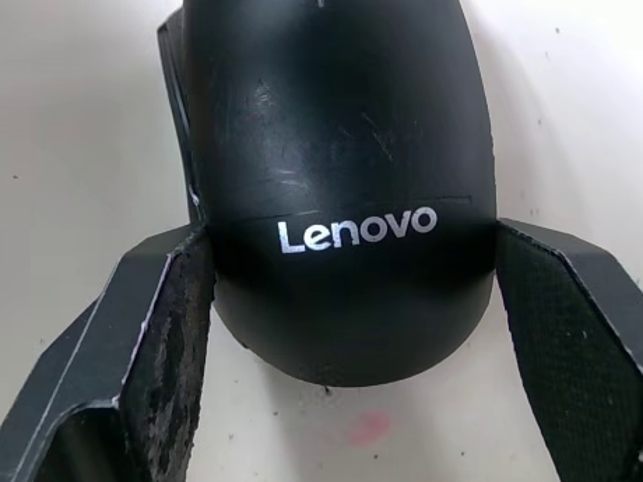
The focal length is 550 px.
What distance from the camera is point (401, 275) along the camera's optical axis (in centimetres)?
9.4

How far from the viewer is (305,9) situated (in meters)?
0.104

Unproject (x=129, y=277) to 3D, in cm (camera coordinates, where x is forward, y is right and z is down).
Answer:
(7.2, -2.5, 0.5)

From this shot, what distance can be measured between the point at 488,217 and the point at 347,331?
3.4 cm

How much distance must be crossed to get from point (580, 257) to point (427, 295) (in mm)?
28

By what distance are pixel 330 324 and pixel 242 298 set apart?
0.017m

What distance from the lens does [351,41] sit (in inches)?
3.99

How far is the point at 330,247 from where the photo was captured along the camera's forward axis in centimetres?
9.2

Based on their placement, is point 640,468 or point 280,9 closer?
point 640,468

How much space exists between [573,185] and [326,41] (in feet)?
0.229

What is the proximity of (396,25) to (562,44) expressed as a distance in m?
0.072

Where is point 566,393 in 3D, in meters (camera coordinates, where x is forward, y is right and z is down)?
(0.079, 0.034, 0.021)

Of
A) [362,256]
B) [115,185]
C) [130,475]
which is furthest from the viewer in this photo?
[115,185]

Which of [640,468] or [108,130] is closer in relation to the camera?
[640,468]

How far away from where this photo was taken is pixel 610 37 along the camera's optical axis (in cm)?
15.4

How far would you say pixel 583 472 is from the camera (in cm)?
7.5

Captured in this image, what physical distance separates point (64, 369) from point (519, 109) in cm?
12.3

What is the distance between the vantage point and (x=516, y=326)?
3.95 inches

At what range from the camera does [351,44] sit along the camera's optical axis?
0.101m

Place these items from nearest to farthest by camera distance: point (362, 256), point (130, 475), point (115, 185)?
point (130, 475) → point (362, 256) → point (115, 185)

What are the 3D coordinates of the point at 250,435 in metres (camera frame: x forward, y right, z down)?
(0.104, -0.013, 0.036)

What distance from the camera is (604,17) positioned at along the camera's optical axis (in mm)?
157

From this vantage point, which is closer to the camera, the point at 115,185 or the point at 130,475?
the point at 130,475
